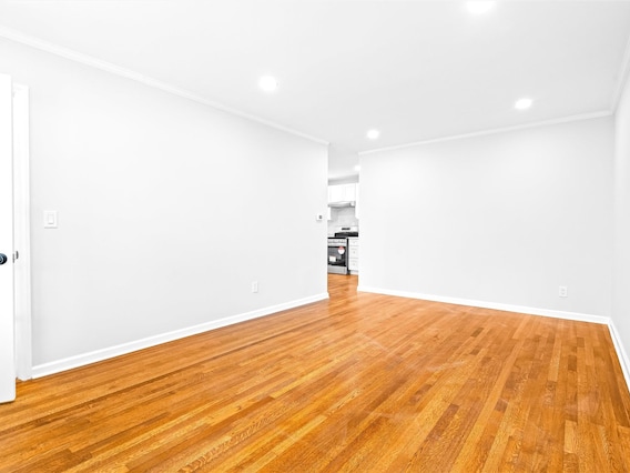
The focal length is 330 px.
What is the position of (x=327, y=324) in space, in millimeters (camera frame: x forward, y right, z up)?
(3753, 150, -1011)

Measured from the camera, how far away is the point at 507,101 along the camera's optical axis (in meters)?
3.42

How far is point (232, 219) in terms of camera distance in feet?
12.6

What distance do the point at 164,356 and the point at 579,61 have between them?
4.23m

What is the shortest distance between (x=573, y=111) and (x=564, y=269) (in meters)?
1.87

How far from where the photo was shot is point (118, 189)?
115 inches

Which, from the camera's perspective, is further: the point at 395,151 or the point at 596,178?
the point at 395,151

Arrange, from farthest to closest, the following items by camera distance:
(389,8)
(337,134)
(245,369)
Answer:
(337,134) > (245,369) > (389,8)

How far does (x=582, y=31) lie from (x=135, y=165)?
364 cm

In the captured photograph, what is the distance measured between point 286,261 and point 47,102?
2.89 meters

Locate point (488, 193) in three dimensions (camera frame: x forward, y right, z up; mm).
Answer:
(4466, 2419, 593)

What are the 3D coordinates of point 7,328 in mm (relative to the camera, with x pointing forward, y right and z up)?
(2173, -1959, -584)

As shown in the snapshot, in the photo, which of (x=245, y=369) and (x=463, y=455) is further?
(x=245, y=369)

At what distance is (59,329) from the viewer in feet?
8.53

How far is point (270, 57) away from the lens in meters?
2.64

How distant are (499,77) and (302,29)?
184cm

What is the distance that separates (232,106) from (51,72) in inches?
62.0

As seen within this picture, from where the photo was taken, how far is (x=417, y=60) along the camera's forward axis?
262cm

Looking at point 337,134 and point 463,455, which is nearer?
point 463,455

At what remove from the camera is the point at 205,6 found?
6.78 ft

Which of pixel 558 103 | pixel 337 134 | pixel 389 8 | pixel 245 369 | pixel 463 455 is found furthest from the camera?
pixel 337 134

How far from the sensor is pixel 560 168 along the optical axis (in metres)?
3.94

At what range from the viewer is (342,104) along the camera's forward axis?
360 centimetres
